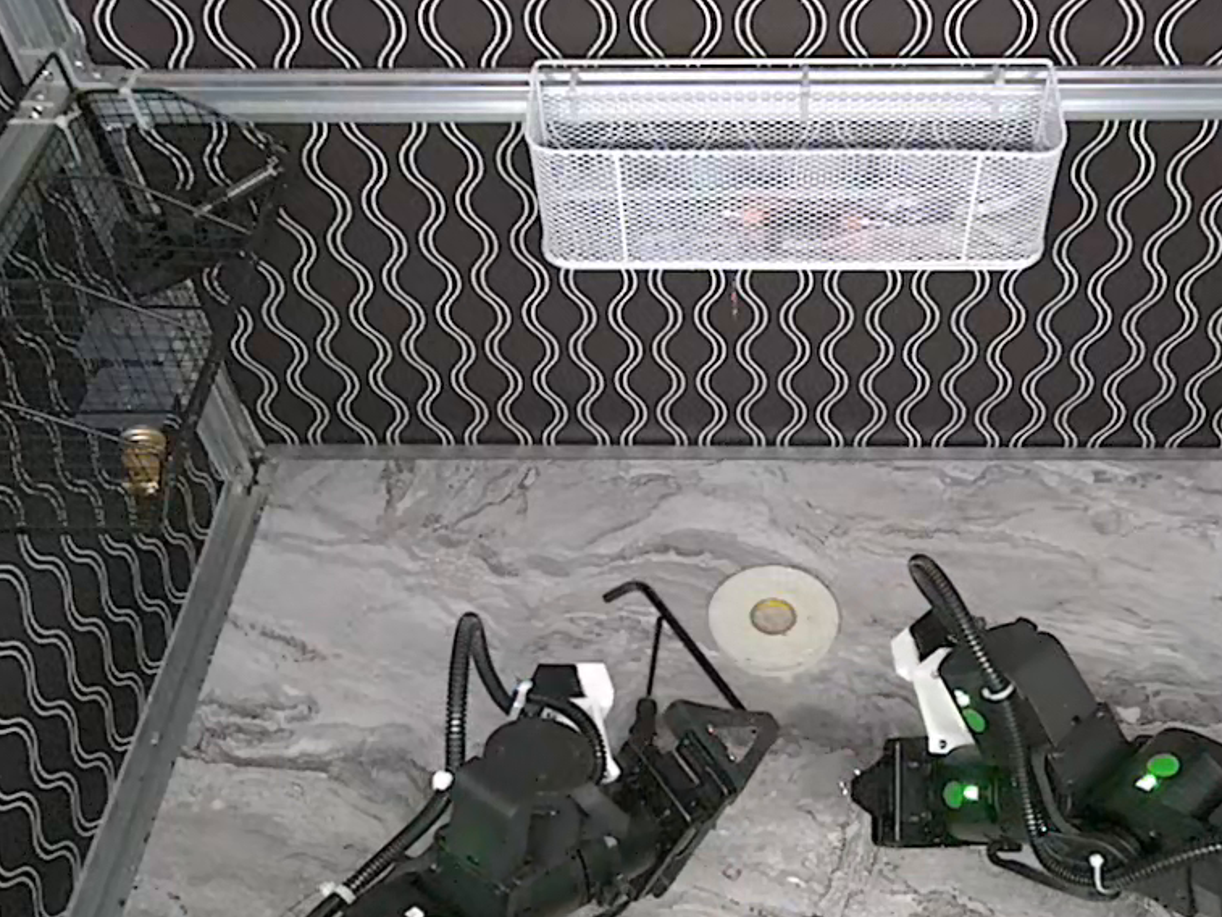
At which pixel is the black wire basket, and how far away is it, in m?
(66, 380), 0.952 m
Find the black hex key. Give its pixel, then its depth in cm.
(636, 586), 111.6 cm
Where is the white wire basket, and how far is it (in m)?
(854, 170), 0.617 m
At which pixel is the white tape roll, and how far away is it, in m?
(775, 622), 1.091 m
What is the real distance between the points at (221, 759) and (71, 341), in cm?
35.4
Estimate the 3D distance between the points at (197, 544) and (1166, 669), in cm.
93.4
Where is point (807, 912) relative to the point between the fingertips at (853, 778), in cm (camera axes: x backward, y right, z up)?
-9.7, -2.6, -11.8
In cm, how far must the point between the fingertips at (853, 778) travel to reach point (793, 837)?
16.0
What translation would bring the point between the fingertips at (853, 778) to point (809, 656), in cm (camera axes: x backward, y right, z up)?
-23.4, -1.9, 6.9
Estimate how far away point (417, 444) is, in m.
1.259
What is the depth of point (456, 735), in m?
0.597
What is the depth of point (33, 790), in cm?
91.9
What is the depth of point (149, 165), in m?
1.001
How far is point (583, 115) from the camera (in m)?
0.943
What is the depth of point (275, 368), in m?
1.185
